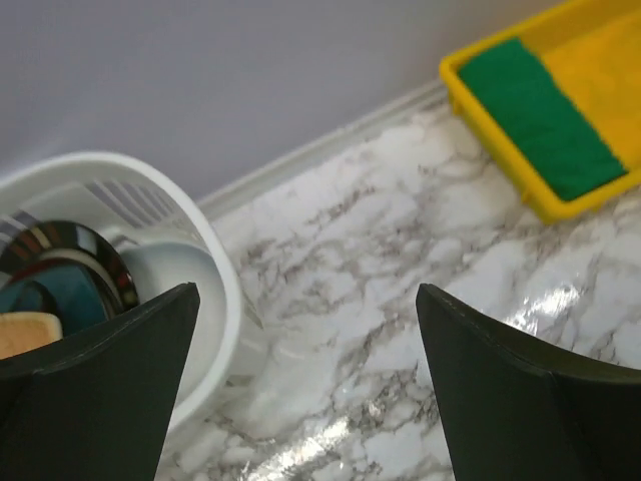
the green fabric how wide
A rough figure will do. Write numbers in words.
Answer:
eight centimetres
